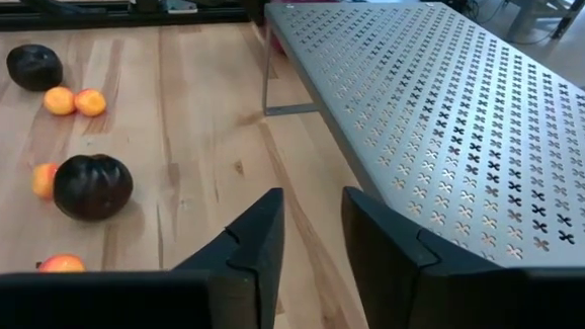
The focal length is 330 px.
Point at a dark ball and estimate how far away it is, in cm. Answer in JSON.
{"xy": [34, 66], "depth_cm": 39.9}
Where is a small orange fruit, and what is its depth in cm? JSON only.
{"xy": [89, 99], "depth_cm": 38.4}
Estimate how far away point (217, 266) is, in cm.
5.8
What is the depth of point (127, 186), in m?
0.283
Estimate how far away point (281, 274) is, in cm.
27.3
